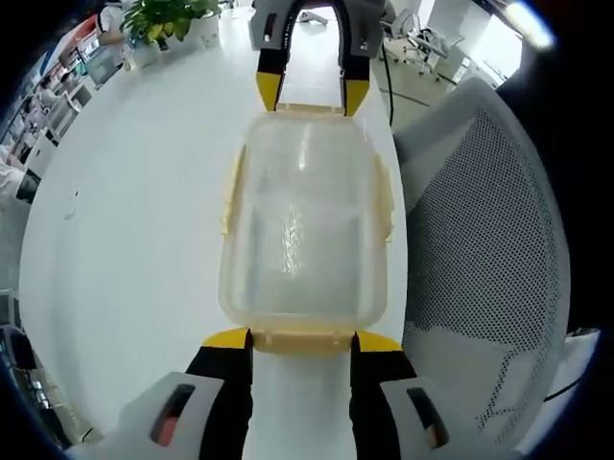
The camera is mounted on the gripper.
Q1. Point to an end latch, then give the depth in mm.
A1. x=301, y=336, 106 mm

Q2. Which one's nearer, the white table seen at x=134, y=220 or the surface at x=239, y=270?
A2. That would be the surface at x=239, y=270.

Q3. Depth to the surface at x=189, y=157, please. Give it in mm.
A3. It's 229 mm away.

Q4. what is distance of the surface at x=189, y=377 to the camera
Give it in mm.
A4. I'd say 54 mm.

